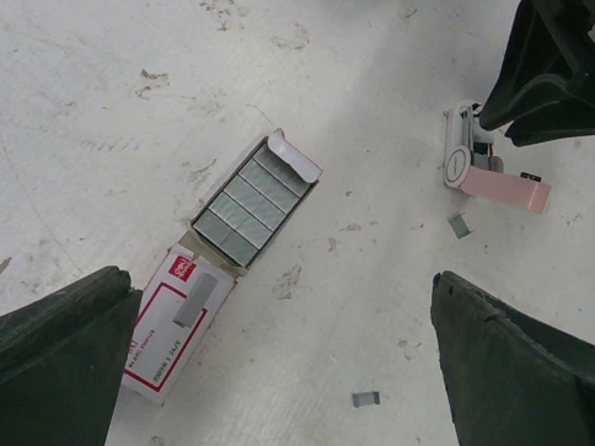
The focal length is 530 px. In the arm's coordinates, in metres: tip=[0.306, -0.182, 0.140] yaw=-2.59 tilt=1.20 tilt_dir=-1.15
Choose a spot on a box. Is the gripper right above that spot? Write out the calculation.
Box: pixel (187, 291)
Spot straight below the gripper: (214, 319)
Error right in the image ~ -0.014 m
Error up in the image ~ 0.012 m
Image right, in the arm's axes = (cos(yaw), sin(yaw)) = (cos(-2.59), sin(-2.59)) = (-0.852, -0.524)
Image up, in the arm's axes = (-sin(yaw), cos(yaw)) = (0.524, -0.852)
Move = error right * image right + error up * image up = -0.014 * (-0.852, -0.524) + 0.012 * (0.524, -0.852) = (0.018, -0.003) m
New position = tip + move = (0.306, -0.182) + (0.018, -0.003) = (0.324, -0.185) m
Length of the move = sqrt(0.018**2 + (-0.003)**2) = 0.018 m
Lined up (within 0.02 m)? 0.018 < 0.02, so yes
